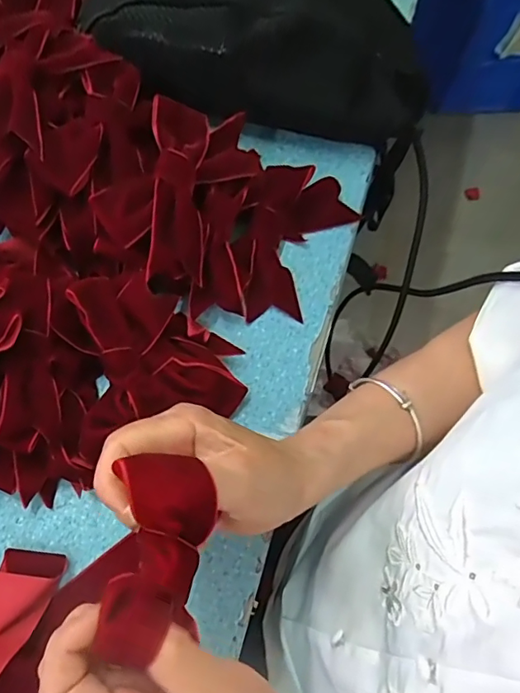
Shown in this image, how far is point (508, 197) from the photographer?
4.615ft

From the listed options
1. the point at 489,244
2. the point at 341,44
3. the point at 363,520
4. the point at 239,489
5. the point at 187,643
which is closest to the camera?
the point at 187,643

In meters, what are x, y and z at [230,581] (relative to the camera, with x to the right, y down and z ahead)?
(-0.020, 0.150, 0.306)

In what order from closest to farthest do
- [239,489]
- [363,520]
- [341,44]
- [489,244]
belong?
[239,489]
[363,520]
[341,44]
[489,244]

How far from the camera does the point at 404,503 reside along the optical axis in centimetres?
27.7

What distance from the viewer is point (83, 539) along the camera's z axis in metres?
0.297

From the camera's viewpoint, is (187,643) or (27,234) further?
(27,234)

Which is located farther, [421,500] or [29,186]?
[29,186]

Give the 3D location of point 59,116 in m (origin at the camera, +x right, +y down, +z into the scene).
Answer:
(-0.139, -0.153, 0.343)

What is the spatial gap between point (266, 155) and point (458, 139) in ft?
3.728

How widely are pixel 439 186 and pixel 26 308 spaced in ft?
4.055

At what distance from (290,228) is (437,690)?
12.22 inches

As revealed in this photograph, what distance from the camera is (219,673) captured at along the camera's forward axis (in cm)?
18.1

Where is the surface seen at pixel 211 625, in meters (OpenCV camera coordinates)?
(-0.030, 0.174, 0.292)

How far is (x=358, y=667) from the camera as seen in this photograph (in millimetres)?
269

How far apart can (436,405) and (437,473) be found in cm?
7.4

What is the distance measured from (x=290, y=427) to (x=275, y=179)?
19.0 centimetres

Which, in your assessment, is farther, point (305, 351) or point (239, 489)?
point (305, 351)

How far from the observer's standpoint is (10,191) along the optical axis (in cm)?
32.8

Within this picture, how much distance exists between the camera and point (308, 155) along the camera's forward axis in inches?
17.77

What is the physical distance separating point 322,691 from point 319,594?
0.183ft

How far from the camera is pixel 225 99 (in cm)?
43.0

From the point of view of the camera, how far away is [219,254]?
1.209 ft
